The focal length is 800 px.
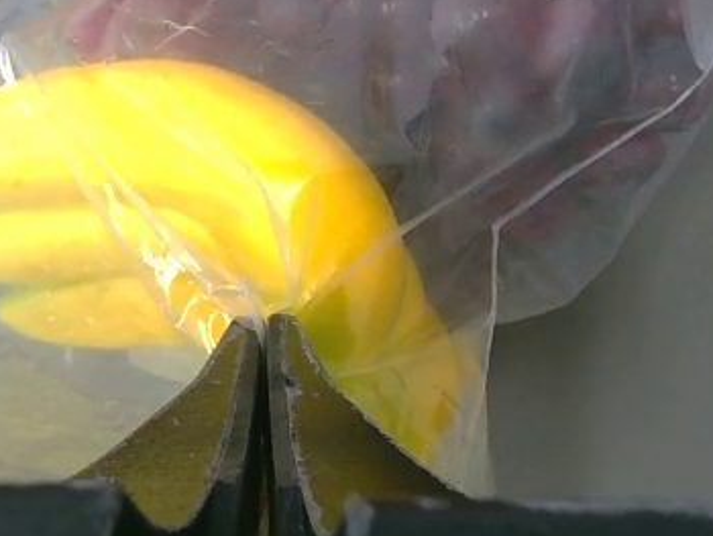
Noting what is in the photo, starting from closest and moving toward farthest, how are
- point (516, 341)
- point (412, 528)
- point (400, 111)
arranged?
point (412, 528)
point (400, 111)
point (516, 341)

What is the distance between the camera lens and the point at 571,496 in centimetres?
22.7

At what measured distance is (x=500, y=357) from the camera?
23.7 cm

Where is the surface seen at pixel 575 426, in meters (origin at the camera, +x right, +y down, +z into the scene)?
(0.060, 0.043, 0.228)

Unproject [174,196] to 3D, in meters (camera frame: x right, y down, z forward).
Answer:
(-0.041, -0.016, 0.174)

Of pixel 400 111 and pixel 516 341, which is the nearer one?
pixel 400 111

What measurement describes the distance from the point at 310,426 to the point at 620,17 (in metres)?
0.174

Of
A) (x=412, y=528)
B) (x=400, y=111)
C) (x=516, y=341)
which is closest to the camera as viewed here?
(x=412, y=528)

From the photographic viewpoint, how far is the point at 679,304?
0.718 feet

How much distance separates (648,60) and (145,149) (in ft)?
0.452

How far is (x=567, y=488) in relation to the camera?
0.745 ft

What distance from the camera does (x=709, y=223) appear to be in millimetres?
217

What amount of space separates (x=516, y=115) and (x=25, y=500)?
0.198 meters

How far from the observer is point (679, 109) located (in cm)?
21.9

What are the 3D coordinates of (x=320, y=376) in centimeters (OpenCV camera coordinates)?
(-0.5, 1.5, 11.2)

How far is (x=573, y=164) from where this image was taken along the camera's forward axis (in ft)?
0.717

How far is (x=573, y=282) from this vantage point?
225mm

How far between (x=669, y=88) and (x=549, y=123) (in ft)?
0.111

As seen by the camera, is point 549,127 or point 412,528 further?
point 549,127

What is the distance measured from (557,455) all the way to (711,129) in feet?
0.319

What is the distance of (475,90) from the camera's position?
0.216 meters
